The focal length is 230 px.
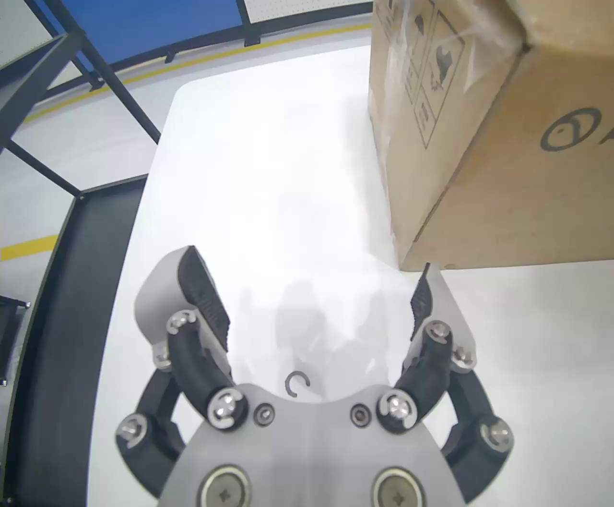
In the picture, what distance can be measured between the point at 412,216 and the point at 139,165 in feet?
5.440

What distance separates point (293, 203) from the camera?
241mm

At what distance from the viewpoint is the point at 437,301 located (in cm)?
9.8

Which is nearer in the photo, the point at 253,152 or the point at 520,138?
the point at 520,138

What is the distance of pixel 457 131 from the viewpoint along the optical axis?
3.53 inches

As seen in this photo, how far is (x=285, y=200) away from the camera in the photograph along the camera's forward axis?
9.62 inches

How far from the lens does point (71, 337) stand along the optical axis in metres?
0.435

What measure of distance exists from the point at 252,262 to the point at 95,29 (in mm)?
2691

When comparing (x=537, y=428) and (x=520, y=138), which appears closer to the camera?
(x=520, y=138)

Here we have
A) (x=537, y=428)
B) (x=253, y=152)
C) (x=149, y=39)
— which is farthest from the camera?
(x=149, y=39)

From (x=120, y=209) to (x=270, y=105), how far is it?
22.27 inches

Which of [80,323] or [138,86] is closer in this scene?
[80,323]

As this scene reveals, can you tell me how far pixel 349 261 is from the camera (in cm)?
20.6

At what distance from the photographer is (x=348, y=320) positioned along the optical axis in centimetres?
18.5

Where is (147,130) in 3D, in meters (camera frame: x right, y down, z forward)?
(-0.391, -0.290, 0.519)

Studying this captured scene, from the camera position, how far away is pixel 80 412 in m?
0.367

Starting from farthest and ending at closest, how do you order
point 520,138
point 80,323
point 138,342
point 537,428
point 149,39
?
point 149,39 > point 80,323 > point 138,342 > point 537,428 > point 520,138

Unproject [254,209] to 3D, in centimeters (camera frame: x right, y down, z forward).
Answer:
(-6.2, -4.7, 24.5)

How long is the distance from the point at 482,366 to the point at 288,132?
31.0 centimetres

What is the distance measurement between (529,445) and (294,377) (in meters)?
0.165

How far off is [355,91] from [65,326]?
707mm

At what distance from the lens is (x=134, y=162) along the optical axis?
51.94 inches

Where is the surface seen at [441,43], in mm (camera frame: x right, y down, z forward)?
(54, -89, 91)
